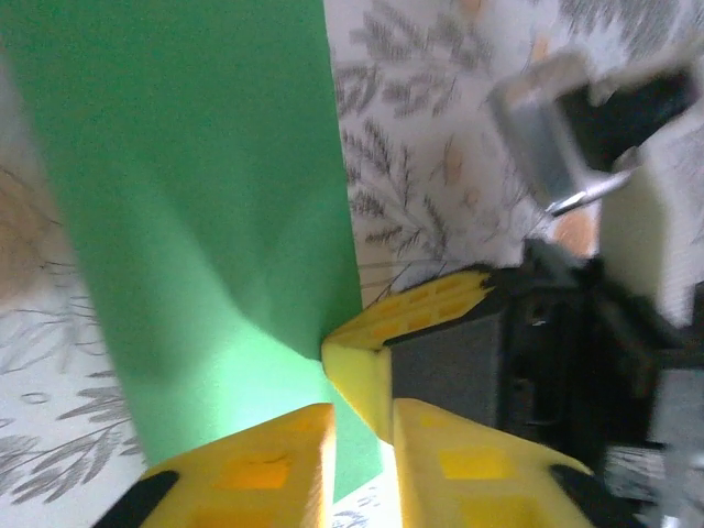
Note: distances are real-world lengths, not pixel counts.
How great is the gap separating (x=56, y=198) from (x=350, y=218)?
8.8cm

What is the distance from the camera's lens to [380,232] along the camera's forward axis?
6.47 inches

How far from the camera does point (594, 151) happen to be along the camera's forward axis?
107 millimetres

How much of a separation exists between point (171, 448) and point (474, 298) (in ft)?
0.359

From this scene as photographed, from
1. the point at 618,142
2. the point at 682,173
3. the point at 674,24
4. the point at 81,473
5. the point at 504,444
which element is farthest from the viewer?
the point at 682,173

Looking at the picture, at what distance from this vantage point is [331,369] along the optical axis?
0.510ft

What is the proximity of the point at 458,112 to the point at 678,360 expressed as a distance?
11.8cm

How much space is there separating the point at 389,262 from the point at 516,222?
0.255 ft

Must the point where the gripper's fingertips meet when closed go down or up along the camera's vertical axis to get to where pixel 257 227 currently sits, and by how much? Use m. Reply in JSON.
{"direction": "up", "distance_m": 0.046}

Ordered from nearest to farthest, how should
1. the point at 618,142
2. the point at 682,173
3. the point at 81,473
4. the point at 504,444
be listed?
1. the point at 504,444
2. the point at 618,142
3. the point at 81,473
4. the point at 682,173

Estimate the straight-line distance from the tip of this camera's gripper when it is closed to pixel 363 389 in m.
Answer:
0.046

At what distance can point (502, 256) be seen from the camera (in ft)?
0.686

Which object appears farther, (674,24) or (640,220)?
(674,24)

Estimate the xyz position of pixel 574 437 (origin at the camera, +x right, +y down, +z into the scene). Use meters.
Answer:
(0.062, 0.049, 0.120)

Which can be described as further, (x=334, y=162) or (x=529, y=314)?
(x=334, y=162)

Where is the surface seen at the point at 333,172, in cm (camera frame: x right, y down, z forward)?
(-0.8, -3.2, 14.7)

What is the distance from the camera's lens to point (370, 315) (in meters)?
0.161

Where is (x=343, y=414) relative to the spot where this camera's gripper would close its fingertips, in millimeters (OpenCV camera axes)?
(-7, 27, 83)

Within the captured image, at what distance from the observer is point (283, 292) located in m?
0.146

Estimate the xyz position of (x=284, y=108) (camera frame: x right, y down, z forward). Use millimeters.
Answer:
(-22, -48, 132)

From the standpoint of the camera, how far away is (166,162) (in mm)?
118

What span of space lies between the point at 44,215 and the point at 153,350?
47 mm

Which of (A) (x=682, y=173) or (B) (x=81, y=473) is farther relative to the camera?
(A) (x=682, y=173)

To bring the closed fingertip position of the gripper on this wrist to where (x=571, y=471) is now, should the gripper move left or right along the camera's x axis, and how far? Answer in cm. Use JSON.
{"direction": "right", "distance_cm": 3.0}

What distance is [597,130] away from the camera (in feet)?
0.346

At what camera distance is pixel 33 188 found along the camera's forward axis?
0.338 ft

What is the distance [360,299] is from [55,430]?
104 millimetres
